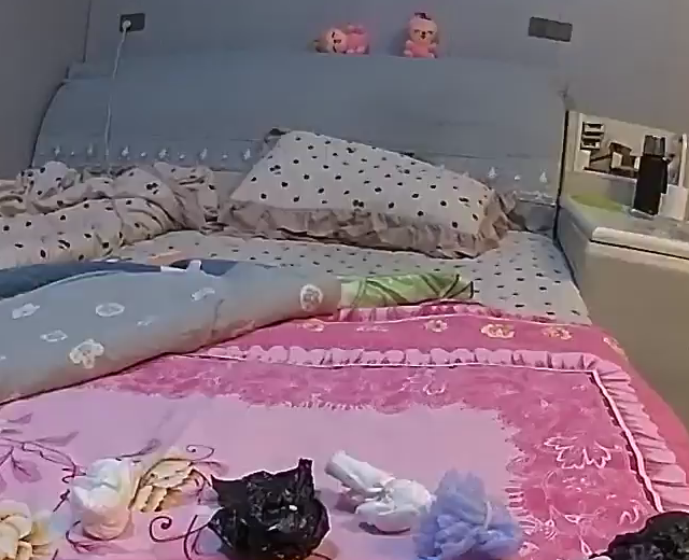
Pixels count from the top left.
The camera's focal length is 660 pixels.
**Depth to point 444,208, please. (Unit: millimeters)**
1810 mm

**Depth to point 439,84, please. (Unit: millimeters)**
2277 mm

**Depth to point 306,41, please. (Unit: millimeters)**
2560 mm

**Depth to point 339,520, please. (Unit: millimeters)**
473 mm

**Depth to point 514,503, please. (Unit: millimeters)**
478 mm

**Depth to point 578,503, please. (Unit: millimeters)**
471 mm

